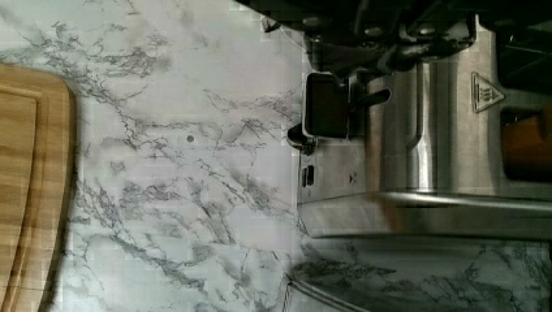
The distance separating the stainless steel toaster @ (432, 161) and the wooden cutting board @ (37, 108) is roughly 298 millimetres.
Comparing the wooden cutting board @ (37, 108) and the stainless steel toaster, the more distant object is the wooden cutting board.
